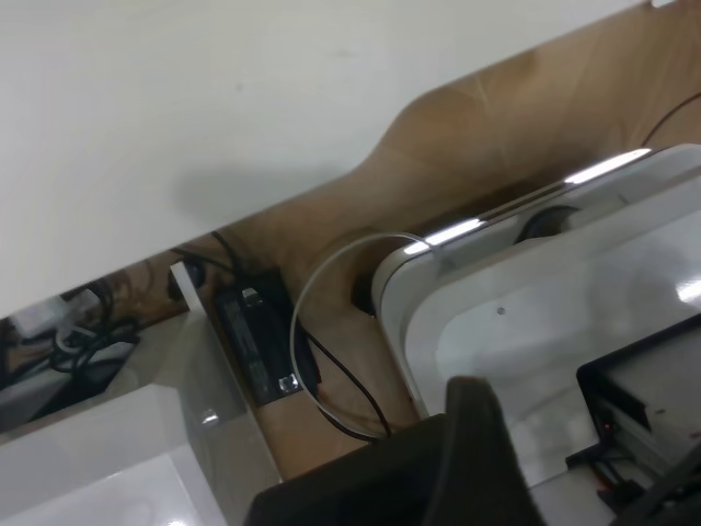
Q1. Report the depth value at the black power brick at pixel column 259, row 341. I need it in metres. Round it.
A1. Roughly 1.17 m.

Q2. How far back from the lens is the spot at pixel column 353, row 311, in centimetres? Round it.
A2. Roughly 123 cm.

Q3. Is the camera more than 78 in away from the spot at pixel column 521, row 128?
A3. No.

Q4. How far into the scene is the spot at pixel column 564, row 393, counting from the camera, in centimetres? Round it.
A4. Roughly 83 cm.

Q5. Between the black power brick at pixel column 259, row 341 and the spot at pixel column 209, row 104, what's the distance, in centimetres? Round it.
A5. Roughly 83 cm.

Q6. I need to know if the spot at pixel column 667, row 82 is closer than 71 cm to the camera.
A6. No.

